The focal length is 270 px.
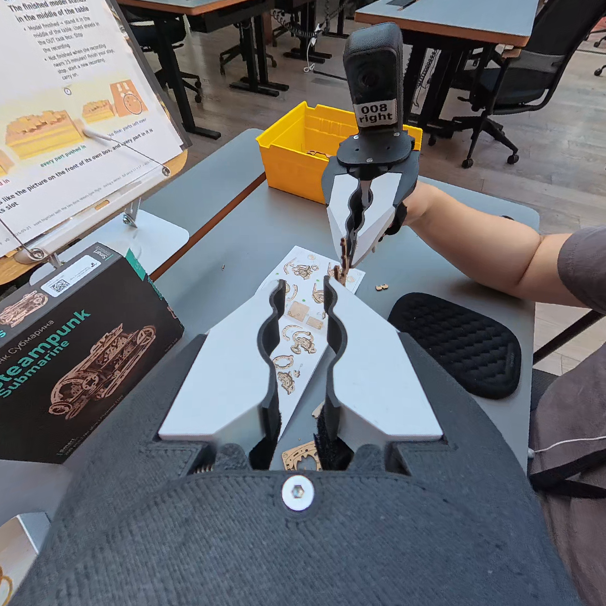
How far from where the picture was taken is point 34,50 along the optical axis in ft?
0.916

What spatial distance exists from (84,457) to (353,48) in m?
0.480

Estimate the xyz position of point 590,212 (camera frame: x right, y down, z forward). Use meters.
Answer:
(1.878, -0.589, 1.748)

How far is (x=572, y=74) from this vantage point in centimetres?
330.6

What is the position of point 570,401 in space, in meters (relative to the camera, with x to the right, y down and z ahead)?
(0.315, 0.117, 0.313)

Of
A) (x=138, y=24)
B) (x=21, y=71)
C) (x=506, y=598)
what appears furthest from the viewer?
(x=138, y=24)

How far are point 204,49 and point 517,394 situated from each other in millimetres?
5082

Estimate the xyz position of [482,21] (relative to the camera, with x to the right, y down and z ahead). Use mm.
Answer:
(792, -1246, 1198)

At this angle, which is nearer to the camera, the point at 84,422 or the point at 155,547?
the point at 155,547

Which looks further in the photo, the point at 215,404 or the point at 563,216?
the point at 563,216

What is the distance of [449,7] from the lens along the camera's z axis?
4.533 feet

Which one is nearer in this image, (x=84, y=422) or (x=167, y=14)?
(x=84, y=422)

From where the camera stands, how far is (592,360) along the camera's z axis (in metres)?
0.315

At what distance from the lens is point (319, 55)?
3436 mm

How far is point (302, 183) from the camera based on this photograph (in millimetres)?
560

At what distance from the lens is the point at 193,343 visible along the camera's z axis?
0.092 metres

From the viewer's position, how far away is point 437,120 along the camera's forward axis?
2358 millimetres

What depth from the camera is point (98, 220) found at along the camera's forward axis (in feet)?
1.103

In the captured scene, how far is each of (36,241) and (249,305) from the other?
341mm

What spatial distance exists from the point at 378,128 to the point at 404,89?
1556 mm

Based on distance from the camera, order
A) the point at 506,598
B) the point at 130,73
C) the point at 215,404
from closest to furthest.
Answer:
the point at 506,598 < the point at 215,404 < the point at 130,73

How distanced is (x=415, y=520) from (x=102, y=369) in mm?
344

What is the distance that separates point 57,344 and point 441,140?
2.862 meters
